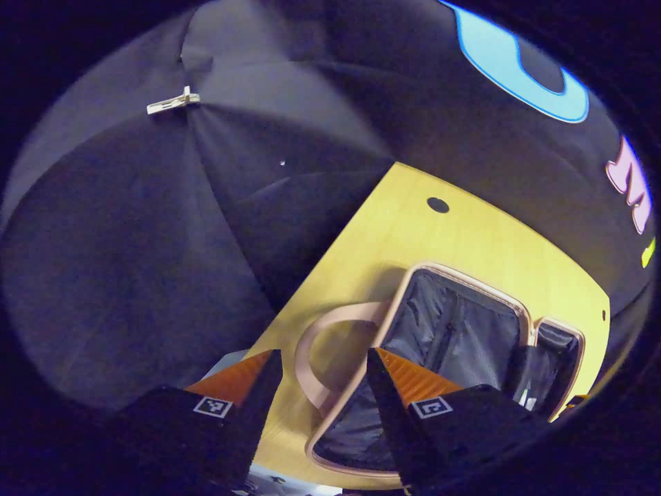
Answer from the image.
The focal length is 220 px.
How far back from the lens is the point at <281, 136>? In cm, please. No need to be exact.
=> Around 41 centimetres.
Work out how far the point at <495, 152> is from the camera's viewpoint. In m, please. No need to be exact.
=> Around 0.33 metres.
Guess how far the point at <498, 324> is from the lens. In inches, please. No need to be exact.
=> Around 9 inches.
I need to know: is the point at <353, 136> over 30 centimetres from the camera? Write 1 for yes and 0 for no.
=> 1
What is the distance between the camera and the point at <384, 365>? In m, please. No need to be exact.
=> Around 0.11 metres.
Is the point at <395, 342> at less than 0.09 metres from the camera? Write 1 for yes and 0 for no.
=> 0
